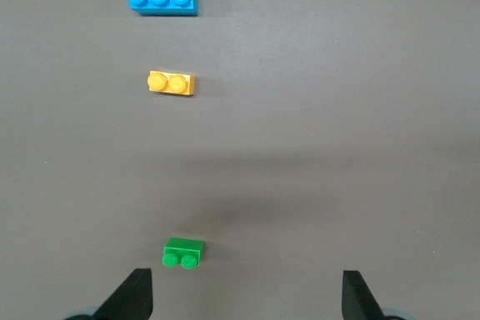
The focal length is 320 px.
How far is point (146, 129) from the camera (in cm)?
55.0
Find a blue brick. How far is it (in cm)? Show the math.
Location: (156, 0)
Opposite edges: (127, 0), (197, 0)
Apparent size = 197 - 127 = 70 px
Physical size ≈ 9.8 cm
Distance from the camera = focal length · physical size / apparent size = 320 · 9.8 / 70 = 44.8 cm
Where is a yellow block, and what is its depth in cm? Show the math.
Location: (162, 82)
Opposite edges: (147, 80), (194, 86)
Apparent size = √((194 - 147)² + (86 - 80)²) = 47 px
Physical size ≈ 7.1 cm
Distance from the camera = focal length · physical size / apparent size = 320 · 7.1 / 47 = 48.3 cm
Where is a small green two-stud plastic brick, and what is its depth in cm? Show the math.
Location: (180, 251)
Opposite edges: (164, 251), (201, 255)
Apparent size = √((201 - 164)² + (255 - 251)²) = 37 px
Physical size ≈ 6.5 cm
Distance from the camera = focal length · physical size / apparent size = 320 · 6.5 / 37 = 56.2 cm
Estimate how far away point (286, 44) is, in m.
0.530
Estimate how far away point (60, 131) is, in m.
0.545
